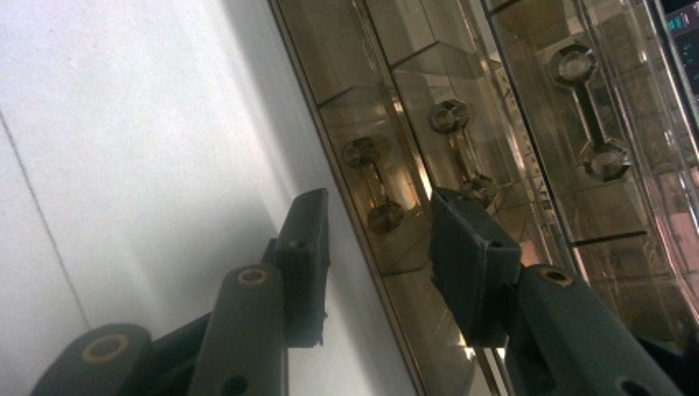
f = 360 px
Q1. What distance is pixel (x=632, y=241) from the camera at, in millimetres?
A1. 96

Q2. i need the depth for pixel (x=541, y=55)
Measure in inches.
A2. 4

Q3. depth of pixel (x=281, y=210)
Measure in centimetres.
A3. 12

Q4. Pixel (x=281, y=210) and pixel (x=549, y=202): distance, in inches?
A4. 3

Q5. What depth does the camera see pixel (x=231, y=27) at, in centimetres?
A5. 12

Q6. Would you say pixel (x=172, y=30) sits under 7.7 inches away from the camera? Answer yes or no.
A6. Yes.

